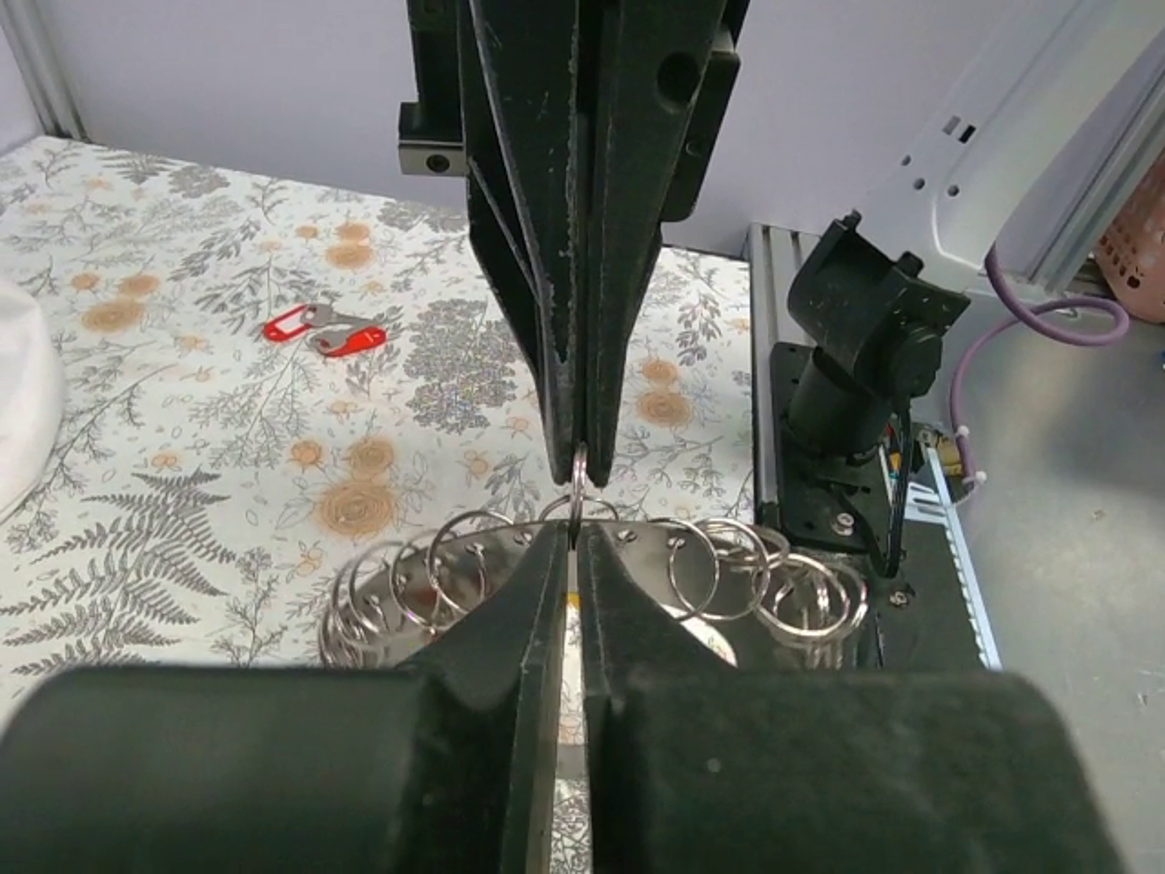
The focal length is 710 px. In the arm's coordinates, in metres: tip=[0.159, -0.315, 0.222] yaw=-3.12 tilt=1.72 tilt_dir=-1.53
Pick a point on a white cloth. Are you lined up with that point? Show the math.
White cloth: at (30, 363)
Spot straight below the gripper: (515, 869)
Gap right in the picture ~ -0.314 m
Gap up in the picture ~ 0.250 m
Picture right, in the arm's axes = (cos(yaw), sin(yaw)) = (cos(-3.12), sin(-3.12)) = (-1.000, -0.022)
Picture up, in the arm's axes = (-sin(yaw), cos(yaw)) = (0.022, -1.000)
Move = gap right * picture right + gap up * picture up = -0.314 * (-1.000, -0.022) + 0.250 * (0.022, -1.000) = (0.320, -0.243) m
New position = tip + move = (0.159, -0.315) + (0.320, -0.243) = (0.479, -0.558) m
Length of the move = sqrt(0.320**2 + (-0.243)**2) = 0.402 m
Lined up (within 0.02 m)? 0.402 >= 0.02, so no
